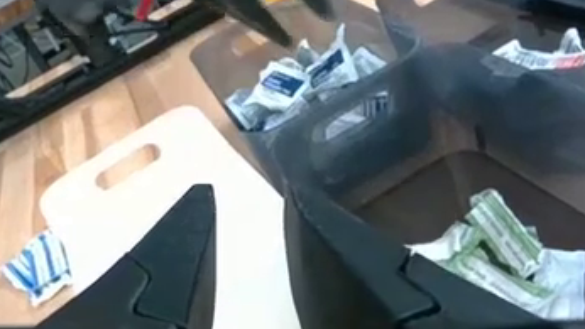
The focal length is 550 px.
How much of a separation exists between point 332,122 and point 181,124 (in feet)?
0.414

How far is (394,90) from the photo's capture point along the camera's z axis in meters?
0.367

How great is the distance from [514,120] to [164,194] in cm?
25.8

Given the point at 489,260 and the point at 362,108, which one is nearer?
the point at 489,260

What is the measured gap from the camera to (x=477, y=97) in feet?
1.188

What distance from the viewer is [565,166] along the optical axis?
1.099 feet

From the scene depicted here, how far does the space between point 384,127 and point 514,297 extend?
13.2 cm

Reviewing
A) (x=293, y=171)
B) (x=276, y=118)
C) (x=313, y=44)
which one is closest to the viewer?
(x=293, y=171)

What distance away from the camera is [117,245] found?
413mm

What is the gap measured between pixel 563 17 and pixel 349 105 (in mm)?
222

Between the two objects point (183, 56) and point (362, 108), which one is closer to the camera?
point (362, 108)

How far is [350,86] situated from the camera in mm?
358

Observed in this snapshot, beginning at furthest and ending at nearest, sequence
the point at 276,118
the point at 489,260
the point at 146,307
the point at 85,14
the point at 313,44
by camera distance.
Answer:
1. the point at 313,44
2. the point at 276,118
3. the point at 489,260
4. the point at 85,14
5. the point at 146,307

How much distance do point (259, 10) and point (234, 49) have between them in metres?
0.256

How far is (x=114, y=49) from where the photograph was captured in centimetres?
75.1

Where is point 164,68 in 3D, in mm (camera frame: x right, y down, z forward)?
(-170, -128, 708)

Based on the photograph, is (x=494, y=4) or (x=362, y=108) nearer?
(x=362, y=108)

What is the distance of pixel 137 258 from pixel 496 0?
0.484m

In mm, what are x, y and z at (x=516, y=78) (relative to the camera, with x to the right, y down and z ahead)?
(122, -49, 323)

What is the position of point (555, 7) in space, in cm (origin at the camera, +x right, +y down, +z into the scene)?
(20.9, -12.8, 46.8)

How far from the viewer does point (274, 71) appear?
483 mm

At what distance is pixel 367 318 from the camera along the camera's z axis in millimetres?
73

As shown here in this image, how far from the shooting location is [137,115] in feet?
2.072
